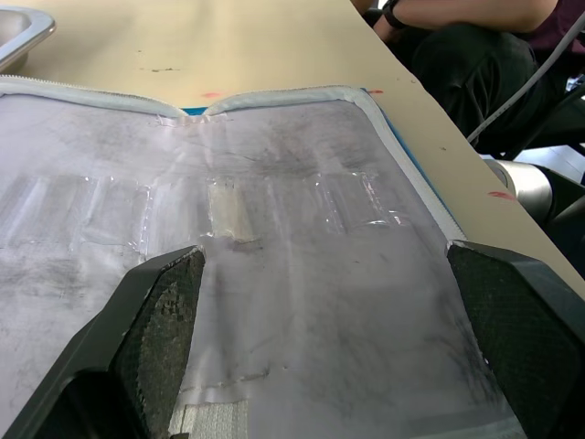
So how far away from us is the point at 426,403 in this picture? Approximately 8.1 cm.
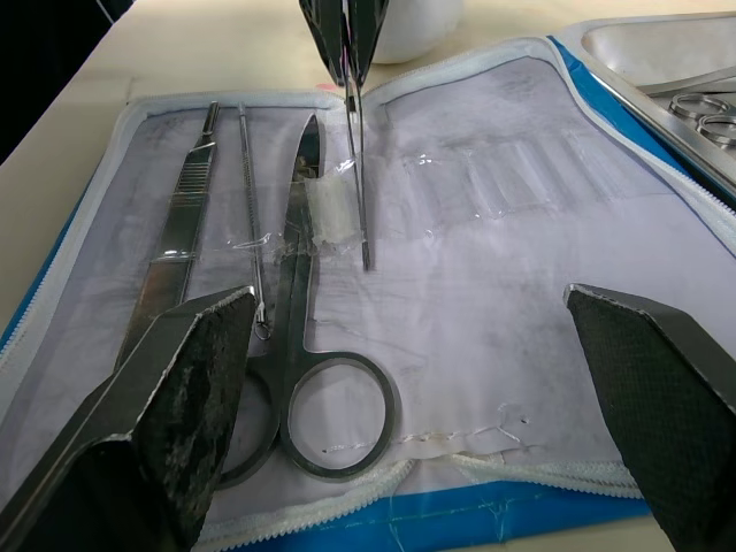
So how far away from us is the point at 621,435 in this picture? Approximately 8.0 cm.
